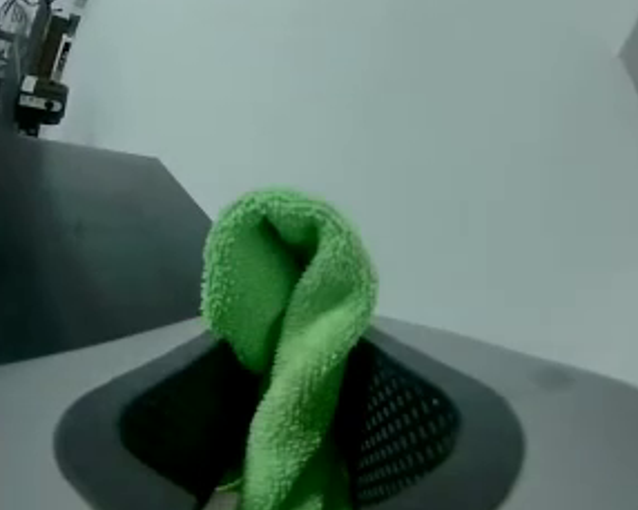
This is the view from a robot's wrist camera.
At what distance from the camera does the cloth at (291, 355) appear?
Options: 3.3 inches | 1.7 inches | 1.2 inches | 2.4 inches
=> 3.3 inches
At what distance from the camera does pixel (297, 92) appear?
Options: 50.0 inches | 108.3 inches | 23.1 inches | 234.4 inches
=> 23.1 inches
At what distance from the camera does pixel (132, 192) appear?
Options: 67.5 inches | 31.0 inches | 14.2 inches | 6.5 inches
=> 14.2 inches
